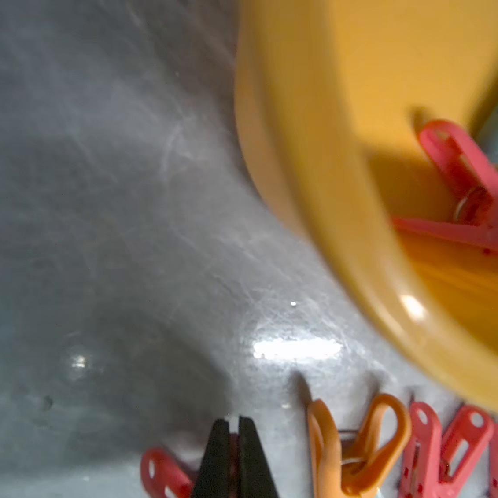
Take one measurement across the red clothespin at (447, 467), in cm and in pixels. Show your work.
True span ≈ 2.6 cm
Endpoints: (404, 461), (472, 471)
Span in the image = √((472 - 404)² + (471 - 461)²) = 69 px
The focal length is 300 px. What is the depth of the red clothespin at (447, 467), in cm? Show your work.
Distance = focal length × true span / span in the image = 300 × 2.6 / 69 = 11.3 cm
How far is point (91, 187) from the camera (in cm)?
8.2
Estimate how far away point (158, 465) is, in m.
0.094
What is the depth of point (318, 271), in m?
0.100
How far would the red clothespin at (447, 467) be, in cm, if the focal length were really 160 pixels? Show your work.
Distance = focal length × true span / span in the image = 160 × 2.6 / 69 = 6.0 cm
